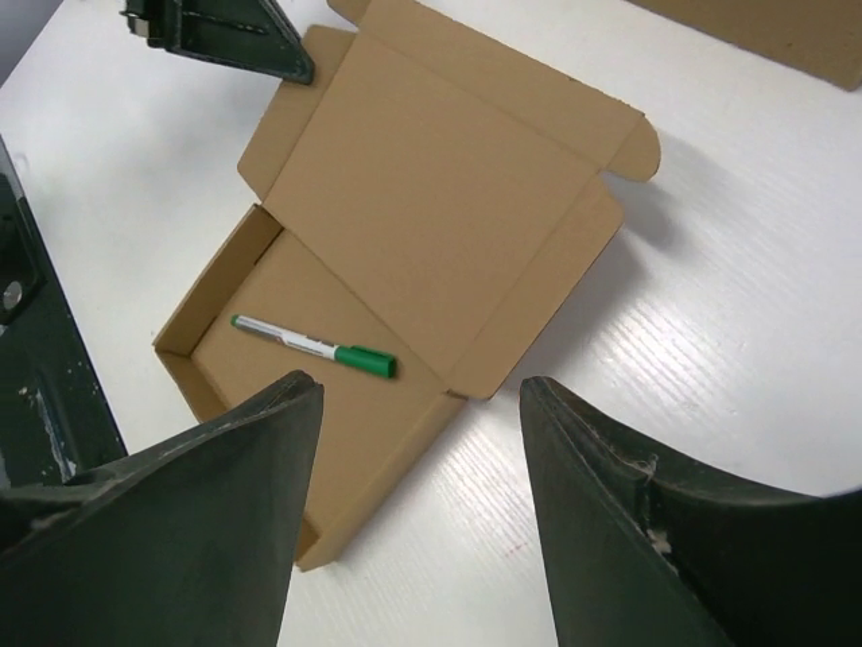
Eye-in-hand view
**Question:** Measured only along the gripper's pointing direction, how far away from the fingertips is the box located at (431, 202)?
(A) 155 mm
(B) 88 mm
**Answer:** A

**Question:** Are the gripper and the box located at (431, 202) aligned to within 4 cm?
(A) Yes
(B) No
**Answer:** B

